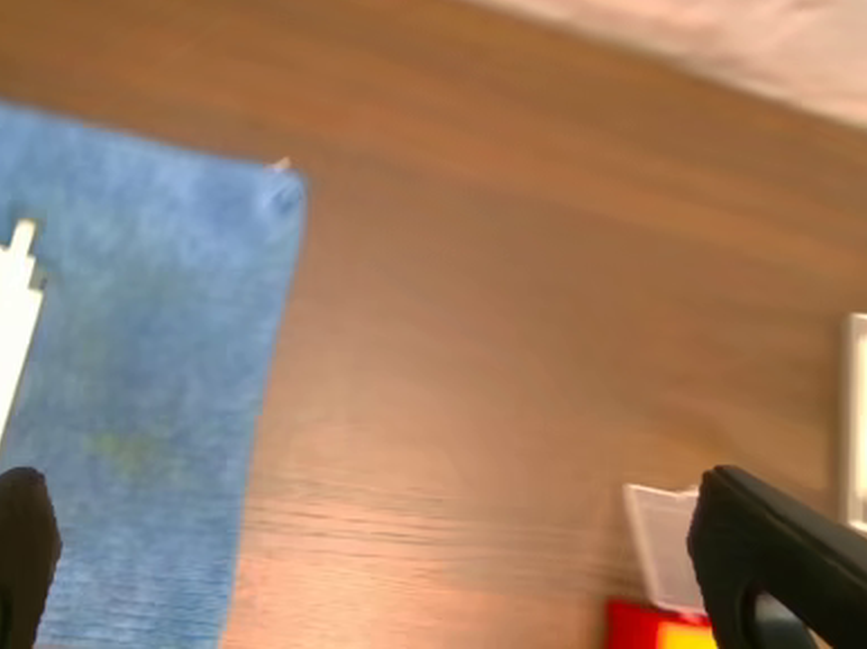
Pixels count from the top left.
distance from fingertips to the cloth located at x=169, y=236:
38.7 cm
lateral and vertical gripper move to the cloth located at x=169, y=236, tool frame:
14.0 cm left, 12.7 cm down
